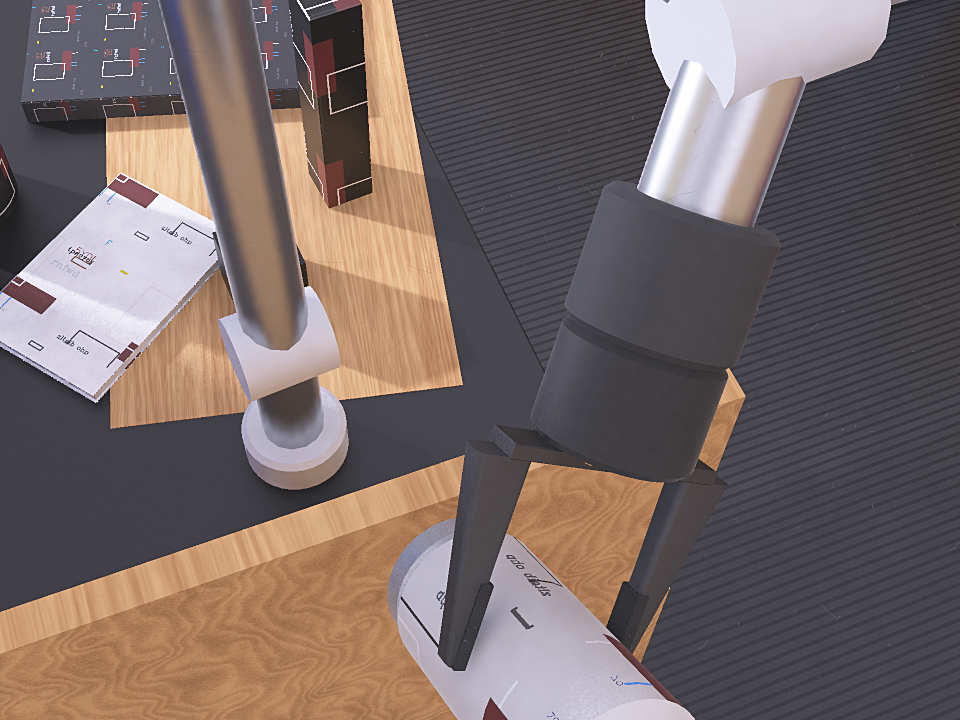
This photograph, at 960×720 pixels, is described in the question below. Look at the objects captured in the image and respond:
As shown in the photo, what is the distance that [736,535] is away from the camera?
1.638 metres

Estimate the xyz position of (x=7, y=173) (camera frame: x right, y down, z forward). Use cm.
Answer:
(-37.1, -14.6, 102.4)

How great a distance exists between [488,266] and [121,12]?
40.9cm

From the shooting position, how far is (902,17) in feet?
7.078

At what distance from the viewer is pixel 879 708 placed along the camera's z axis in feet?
5.000

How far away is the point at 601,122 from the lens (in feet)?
6.592

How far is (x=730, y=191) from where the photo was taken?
438 mm

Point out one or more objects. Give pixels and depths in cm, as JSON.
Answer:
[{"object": "jar", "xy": [521, 643], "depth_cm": 47.0}, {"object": "box", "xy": [333, 96], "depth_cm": 96.0}]

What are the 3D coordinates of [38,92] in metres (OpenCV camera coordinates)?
(-0.368, -0.223, 1.088)

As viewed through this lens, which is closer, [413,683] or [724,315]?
[724,315]

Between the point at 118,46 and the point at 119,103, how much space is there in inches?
2.40

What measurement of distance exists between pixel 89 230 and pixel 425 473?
497 mm

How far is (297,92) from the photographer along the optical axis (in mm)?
1104

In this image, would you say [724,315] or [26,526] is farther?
[26,526]

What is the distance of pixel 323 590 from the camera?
0.673 meters

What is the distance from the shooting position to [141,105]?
109.8 centimetres

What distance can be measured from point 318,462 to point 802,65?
545mm

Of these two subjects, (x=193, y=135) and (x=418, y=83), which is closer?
(x=193, y=135)
